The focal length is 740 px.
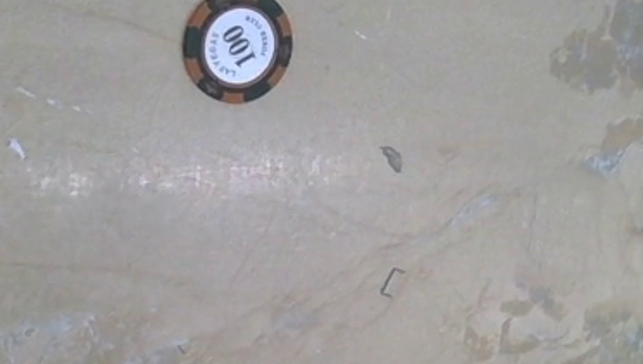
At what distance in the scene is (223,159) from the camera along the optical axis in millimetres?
279

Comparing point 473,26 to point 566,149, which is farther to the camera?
point 566,149

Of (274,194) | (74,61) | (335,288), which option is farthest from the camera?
(335,288)

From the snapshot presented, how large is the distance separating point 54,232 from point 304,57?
11.1 centimetres

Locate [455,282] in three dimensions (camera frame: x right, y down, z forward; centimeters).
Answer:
(6.1, 4.7, 34.9)

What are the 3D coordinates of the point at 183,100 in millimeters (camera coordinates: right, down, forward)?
(-50, -29, 265)

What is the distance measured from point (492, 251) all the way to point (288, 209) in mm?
107

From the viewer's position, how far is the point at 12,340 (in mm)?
266

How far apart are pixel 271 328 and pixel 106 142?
0.110 m

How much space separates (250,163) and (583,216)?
17.3 centimetres

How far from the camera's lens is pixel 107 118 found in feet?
0.839

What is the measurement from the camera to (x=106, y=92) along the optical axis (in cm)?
25.2

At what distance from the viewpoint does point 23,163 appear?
0.248 m

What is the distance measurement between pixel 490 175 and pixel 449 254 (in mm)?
39

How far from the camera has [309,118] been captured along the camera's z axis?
0.949 feet

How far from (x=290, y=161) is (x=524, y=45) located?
108 mm

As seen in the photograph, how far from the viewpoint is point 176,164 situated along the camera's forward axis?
272mm

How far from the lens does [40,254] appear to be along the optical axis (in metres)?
0.260

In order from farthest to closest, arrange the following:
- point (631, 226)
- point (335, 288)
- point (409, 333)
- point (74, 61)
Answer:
1. point (631, 226)
2. point (409, 333)
3. point (335, 288)
4. point (74, 61)

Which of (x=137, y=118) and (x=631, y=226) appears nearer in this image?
(x=137, y=118)

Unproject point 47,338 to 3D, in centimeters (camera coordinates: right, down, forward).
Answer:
(-10.6, 6.0, 27.1)

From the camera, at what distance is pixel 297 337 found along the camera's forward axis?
1.055ft
